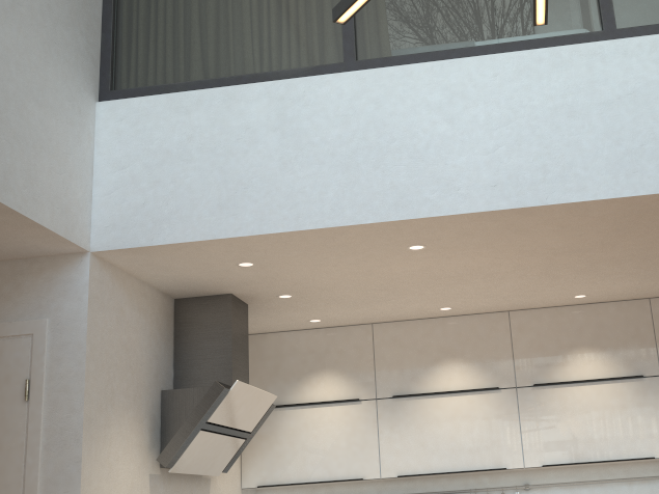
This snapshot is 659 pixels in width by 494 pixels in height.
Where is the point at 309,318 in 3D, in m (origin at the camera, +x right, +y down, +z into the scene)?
(-0.12, 0.43, 5.58)

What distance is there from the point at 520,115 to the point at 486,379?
2257mm

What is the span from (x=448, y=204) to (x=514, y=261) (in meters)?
0.89

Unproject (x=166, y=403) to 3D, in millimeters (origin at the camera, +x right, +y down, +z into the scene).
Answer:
(-793, 764, 4625)

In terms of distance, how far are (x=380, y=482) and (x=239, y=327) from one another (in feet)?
5.30

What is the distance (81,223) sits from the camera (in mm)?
3974

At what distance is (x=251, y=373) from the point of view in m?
5.91

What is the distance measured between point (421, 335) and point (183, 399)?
1.72 meters

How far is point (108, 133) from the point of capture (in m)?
4.17

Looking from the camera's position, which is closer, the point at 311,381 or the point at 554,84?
the point at 554,84

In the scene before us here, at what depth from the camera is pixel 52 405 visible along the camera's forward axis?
153 inches

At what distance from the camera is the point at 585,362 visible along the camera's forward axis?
18.0 feet

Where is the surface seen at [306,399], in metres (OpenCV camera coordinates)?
(-0.14, 0.94, 5.78)

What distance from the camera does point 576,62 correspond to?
3788mm

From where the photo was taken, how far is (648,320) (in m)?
5.46

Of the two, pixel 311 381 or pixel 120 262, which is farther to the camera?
pixel 311 381

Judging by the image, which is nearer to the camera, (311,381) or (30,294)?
(30,294)

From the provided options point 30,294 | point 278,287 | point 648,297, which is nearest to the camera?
point 30,294

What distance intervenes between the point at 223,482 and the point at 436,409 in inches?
51.9

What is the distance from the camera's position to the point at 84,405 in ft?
12.7

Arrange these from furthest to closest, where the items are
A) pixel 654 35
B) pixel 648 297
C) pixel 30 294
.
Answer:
pixel 648 297
pixel 30 294
pixel 654 35

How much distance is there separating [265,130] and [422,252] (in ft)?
3.04

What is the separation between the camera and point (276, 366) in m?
5.88
